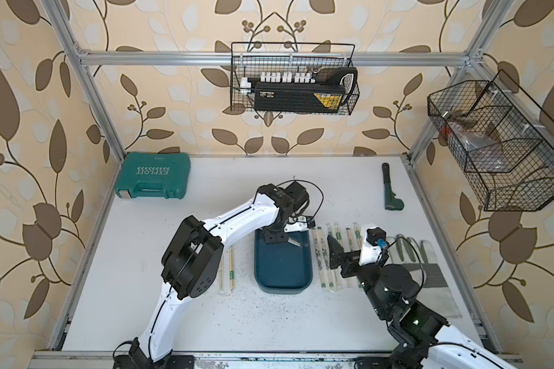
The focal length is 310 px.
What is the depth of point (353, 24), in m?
0.873
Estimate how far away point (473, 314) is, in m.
0.869
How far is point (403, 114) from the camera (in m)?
1.098
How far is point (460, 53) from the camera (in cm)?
92.5
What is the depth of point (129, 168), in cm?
113.0
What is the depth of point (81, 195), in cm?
100.4
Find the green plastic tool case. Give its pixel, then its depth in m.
(165, 175), 1.110 m
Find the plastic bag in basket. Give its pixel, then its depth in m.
(471, 139), 0.746 m
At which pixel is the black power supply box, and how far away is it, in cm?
(270, 97), 85.0 cm
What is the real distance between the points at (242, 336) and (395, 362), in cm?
36.9
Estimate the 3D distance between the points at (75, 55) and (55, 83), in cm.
11.7
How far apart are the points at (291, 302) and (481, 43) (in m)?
0.919
